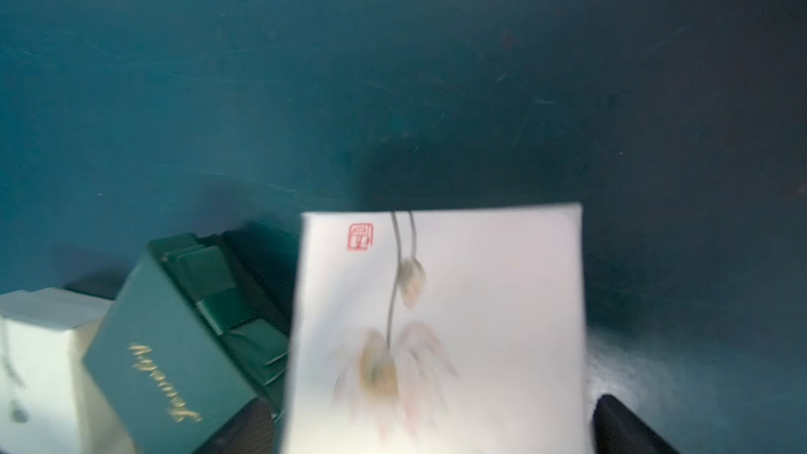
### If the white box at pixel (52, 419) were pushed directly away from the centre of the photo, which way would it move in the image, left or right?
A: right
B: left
B: left

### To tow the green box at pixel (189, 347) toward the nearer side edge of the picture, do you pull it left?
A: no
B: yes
B: yes

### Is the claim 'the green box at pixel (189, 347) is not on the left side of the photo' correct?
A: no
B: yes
A: no

